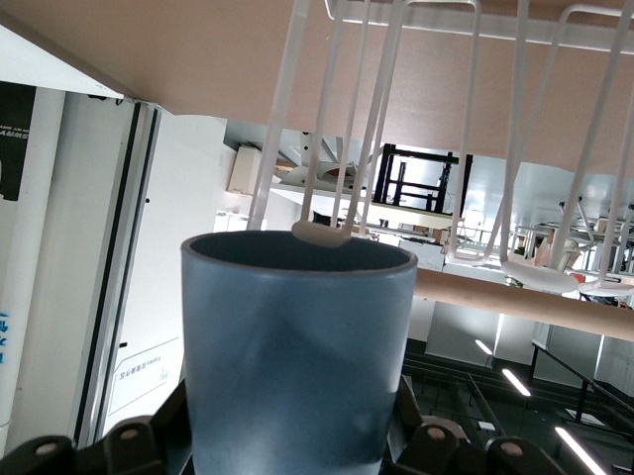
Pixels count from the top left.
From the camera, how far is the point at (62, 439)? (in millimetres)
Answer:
It's about 106 millimetres away.
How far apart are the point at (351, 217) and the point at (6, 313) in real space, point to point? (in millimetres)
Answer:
It's about 2336 millimetres.
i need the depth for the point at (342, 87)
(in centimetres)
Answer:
39.0 centimetres or so.
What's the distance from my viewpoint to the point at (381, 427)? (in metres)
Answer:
About 0.115 metres.
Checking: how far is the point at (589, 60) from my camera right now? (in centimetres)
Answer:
The point at (589, 60) sits about 26.4 centimetres away.
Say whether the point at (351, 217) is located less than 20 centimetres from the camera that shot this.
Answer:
Yes.
